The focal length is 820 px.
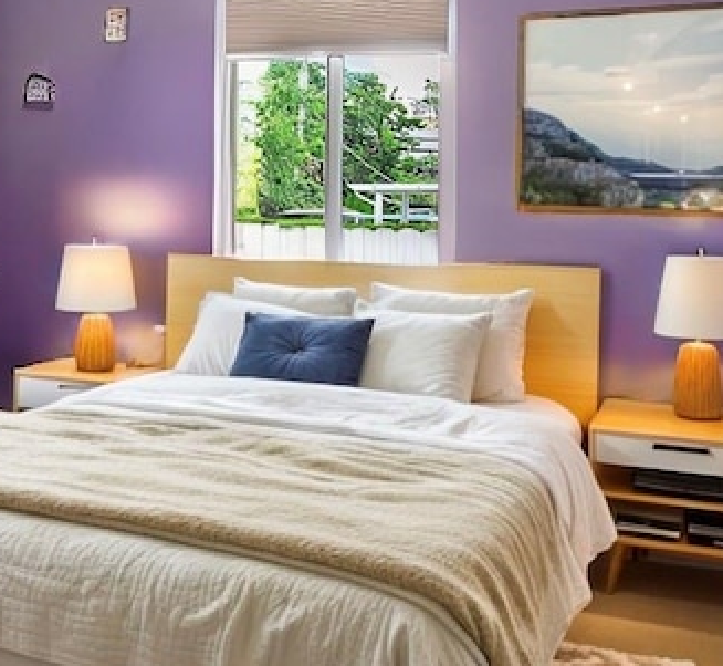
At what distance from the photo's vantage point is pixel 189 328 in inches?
154

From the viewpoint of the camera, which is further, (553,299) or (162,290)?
(162,290)

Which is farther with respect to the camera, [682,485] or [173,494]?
[682,485]

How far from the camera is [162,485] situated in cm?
192

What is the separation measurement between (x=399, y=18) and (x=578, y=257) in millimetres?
1304

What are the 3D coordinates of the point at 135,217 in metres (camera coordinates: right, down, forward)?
(-1.10, -0.58, 4.12)

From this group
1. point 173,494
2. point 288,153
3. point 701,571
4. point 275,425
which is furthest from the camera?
point 288,153

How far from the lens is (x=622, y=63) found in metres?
3.11

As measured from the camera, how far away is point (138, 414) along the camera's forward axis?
257 centimetres

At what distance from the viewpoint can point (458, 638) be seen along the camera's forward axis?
4.74ft

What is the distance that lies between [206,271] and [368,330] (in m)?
1.17

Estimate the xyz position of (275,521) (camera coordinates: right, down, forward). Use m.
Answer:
(-0.17, 0.37, 1.70)

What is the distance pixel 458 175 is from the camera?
3441mm

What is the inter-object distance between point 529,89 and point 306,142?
3.68 feet

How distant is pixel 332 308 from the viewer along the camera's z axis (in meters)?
3.28

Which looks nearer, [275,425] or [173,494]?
[173,494]

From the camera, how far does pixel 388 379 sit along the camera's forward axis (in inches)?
115

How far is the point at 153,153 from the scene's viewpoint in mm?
4039

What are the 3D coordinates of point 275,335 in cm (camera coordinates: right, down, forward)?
(-31, 0, 307)

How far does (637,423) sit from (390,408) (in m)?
0.90

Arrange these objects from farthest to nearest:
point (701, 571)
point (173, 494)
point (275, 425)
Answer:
point (701, 571)
point (275, 425)
point (173, 494)

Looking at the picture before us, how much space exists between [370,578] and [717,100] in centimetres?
240

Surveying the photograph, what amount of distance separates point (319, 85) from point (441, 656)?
9.69 ft
